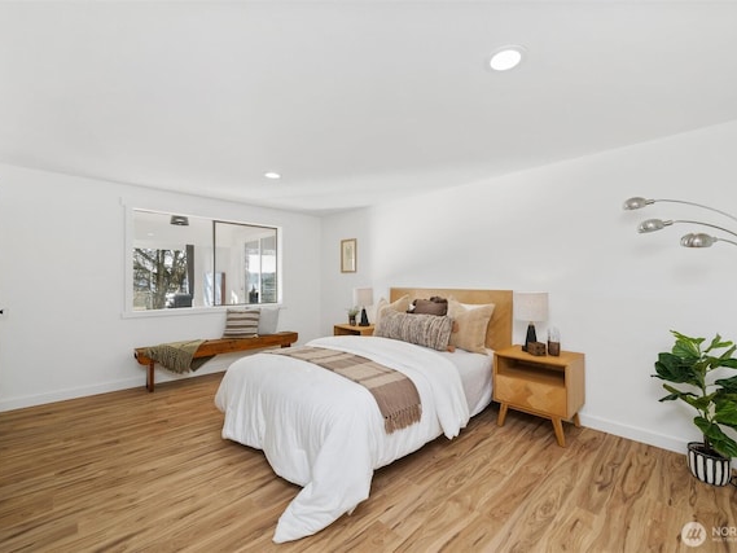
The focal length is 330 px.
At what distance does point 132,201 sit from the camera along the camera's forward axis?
12.8 feet

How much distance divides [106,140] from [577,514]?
4.03 meters

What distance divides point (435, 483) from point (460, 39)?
2430 mm

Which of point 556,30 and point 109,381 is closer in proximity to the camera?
point 556,30

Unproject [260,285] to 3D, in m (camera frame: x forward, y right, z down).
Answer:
(5.26, -1.68, 0.14)

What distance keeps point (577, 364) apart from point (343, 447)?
199cm

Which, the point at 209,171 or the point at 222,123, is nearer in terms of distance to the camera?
the point at 222,123

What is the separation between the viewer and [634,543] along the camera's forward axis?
4.97 feet

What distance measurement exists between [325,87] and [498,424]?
9.50 ft

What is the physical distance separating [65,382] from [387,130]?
4.10 meters

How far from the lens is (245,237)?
5.22 m

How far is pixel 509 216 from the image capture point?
3235 mm

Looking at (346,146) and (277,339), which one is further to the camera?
(277,339)

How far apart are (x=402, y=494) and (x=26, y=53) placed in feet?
9.82

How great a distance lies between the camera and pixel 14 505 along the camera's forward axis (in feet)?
6.39

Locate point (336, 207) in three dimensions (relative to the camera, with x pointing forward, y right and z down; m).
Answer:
(4.88, -0.46, -1.02)

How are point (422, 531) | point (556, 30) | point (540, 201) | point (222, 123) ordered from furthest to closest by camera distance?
point (540, 201) > point (222, 123) > point (422, 531) > point (556, 30)

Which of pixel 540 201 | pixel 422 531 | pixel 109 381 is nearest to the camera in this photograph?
pixel 422 531

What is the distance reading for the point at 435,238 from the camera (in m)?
3.94

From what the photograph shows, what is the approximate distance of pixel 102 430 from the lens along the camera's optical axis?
2854 mm

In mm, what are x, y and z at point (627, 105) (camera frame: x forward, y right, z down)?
(1923, 1604, -1056)

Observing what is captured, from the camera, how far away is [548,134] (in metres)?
2.32

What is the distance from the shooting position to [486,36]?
1392 millimetres
